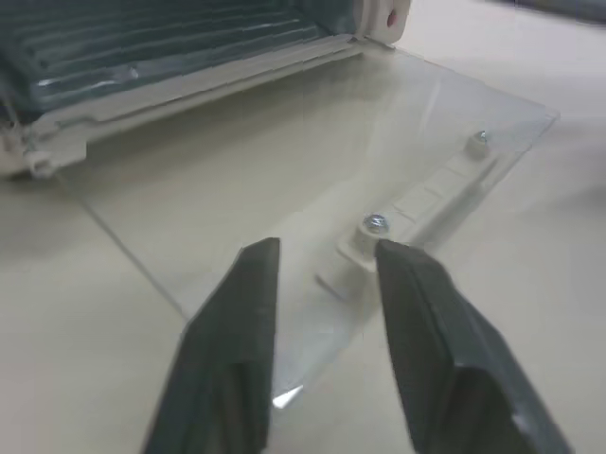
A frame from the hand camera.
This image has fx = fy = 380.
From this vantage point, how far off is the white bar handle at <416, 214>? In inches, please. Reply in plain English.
About 6.2 in.

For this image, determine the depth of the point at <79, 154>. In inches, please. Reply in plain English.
The camera is 6.5 in from the point at <79, 154>.

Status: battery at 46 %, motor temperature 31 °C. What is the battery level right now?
The battery is at 46 %.

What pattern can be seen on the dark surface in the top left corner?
Parallel ridges or slats

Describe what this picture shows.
Two dark gripper fingers reach toward a clear panel with a white bar held on by two screws, next to a pale-framed object with a dark ridged surface.

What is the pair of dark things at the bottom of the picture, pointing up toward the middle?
Gripper fingers

